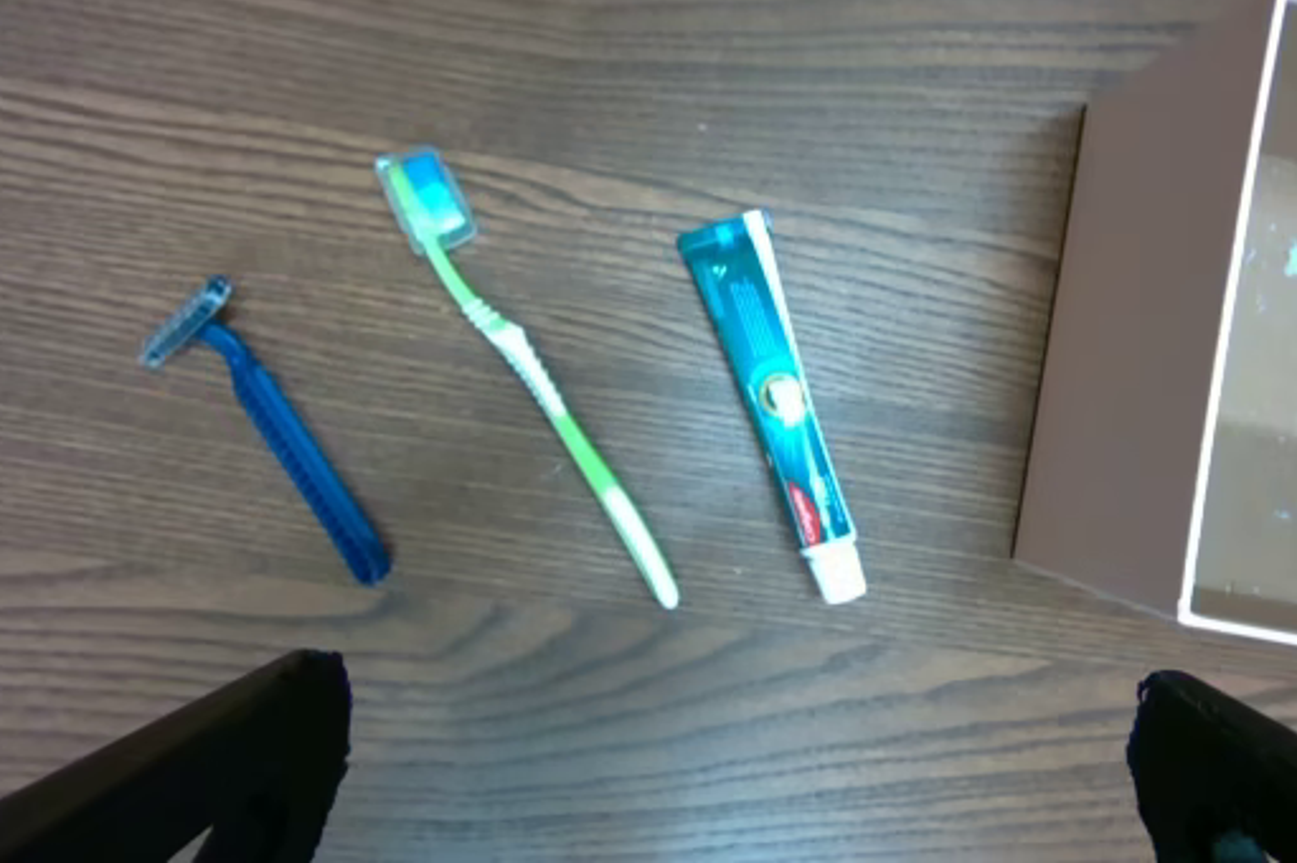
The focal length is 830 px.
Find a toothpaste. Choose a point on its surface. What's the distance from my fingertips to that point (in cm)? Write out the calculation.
Where the fingertips would meet: at (727, 700), depth ≈ 9.5 cm
Toothpaste: at (724, 250), depth ≈ 30.3 cm
Ahead = object depth - fingertip depth = 30.3 - 9.5 = 20.8 cm
Right of the fingertips ≈ -0.3 cm
Down from the fingertips ≈ -9.2 cm
Distance = sqrt(ahead^2 + right^2 + down^2) = sqrt(20.8^2 + (-0.3)^2 + (-9.2)^2) = 22.7 cm
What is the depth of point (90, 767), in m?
0.07
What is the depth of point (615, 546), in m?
0.30
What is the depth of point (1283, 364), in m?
0.33
